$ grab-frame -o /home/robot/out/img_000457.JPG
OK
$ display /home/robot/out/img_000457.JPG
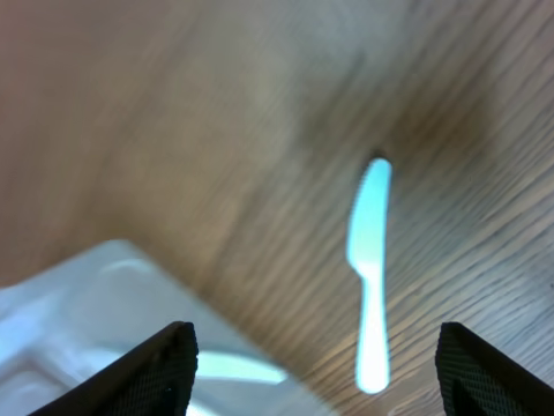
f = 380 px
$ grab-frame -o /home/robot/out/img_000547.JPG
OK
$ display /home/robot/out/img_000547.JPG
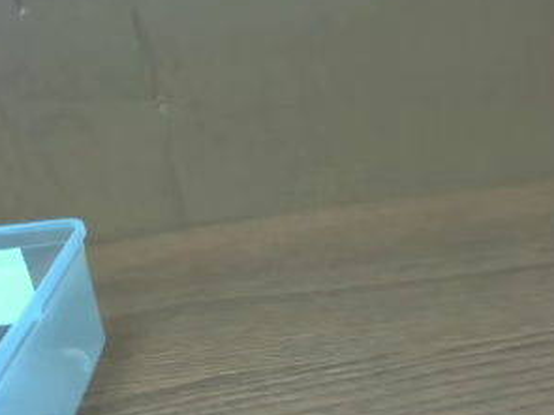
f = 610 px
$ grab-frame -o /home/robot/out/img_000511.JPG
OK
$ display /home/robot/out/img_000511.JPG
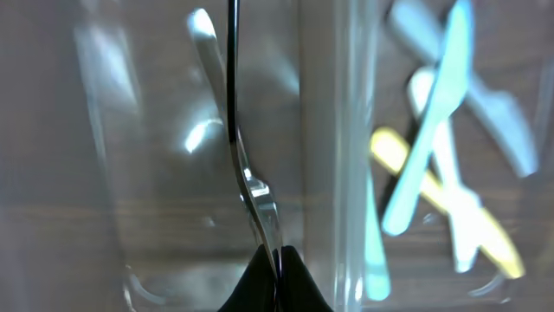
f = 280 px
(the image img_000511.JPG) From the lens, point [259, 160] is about 22.5 centimeters away.
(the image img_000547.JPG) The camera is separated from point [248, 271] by 53.4 centimeters.
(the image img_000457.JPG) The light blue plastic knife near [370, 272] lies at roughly 24.8 centimeters from the camera.
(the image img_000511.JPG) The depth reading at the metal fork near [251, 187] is 23.0 centimeters.
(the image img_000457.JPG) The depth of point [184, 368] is 9.2 centimeters.
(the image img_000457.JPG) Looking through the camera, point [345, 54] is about 21.0 centimeters away.
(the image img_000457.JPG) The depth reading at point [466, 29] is 18.9 centimeters.
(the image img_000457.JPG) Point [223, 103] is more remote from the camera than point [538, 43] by 5.7 centimeters.
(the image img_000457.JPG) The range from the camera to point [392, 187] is 22.7 centimeters.
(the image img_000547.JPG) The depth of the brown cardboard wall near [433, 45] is 57.1 centimeters.
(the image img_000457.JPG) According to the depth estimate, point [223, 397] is 32.0 centimeters from the camera.
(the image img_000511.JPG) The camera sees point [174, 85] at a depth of 21.2 centimeters.
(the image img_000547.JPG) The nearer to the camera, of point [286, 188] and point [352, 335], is point [352, 335].
